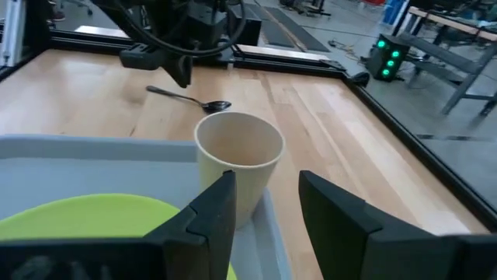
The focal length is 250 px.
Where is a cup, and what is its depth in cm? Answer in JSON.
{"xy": [238, 159], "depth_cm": 28.0}
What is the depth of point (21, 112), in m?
0.370
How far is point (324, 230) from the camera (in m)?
0.082
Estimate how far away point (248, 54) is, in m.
0.685
